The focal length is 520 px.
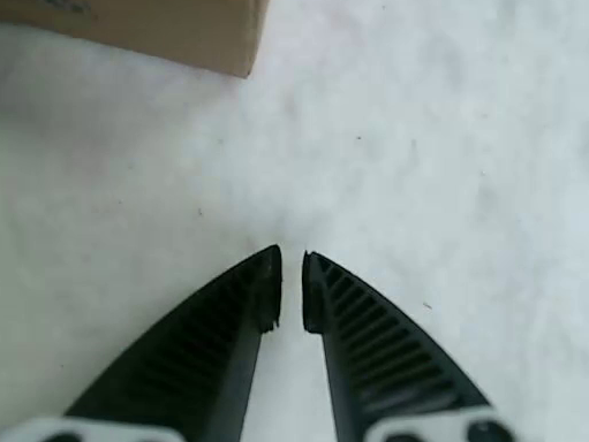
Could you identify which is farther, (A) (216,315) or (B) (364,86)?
(B) (364,86)

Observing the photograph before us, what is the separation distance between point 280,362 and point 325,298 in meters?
0.044

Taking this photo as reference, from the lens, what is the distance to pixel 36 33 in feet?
0.522

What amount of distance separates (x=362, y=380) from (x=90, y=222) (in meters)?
0.099

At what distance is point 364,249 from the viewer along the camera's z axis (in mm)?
166

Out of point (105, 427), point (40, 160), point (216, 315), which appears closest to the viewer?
point (105, 427)

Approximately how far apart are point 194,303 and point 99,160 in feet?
0.214

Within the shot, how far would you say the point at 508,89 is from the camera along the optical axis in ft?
0.579

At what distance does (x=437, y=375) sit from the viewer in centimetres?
9.7

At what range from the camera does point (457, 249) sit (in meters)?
0.170

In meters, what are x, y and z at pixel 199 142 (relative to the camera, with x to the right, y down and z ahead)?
(-0.029, -0.024, 0.160)

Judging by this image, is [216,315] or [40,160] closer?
[216,315]

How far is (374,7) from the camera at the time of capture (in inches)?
6.79

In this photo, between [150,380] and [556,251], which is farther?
[556,251]

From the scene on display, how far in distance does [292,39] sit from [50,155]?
0.082m

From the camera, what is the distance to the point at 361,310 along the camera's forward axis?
115mm

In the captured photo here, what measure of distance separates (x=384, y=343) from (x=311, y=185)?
72 millimetres

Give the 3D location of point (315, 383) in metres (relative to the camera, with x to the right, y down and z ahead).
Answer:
(0.006, 0.049, 0.157)

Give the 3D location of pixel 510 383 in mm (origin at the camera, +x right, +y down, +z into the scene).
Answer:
(70, 53, 168)

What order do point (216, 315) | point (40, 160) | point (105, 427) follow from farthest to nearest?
point (40, 160) > point (216, 315) > point (105, 427)

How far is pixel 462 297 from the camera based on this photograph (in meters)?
0.169

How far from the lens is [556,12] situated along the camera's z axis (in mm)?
180

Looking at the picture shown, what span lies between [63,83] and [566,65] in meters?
0.166
